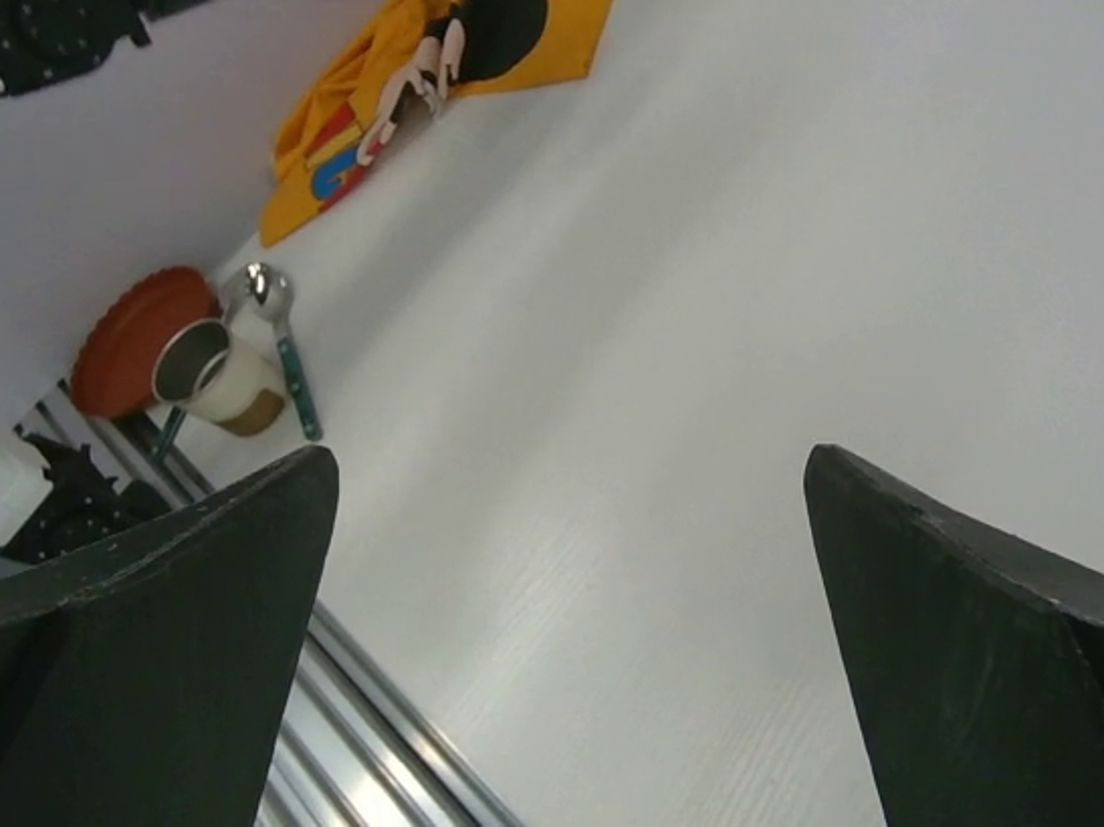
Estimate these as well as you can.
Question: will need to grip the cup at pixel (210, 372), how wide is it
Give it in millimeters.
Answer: Somewhere near 69 mm.

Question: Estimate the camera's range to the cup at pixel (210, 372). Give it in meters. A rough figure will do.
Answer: 0.63 m, roughly.

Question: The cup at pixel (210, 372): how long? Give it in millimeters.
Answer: Around 105 mm long.

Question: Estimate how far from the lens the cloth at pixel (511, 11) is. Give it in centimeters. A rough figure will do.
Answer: Estimated at 82 cm.

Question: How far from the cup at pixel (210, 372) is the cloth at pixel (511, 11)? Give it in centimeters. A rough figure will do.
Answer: Somewhere around 47 cm.

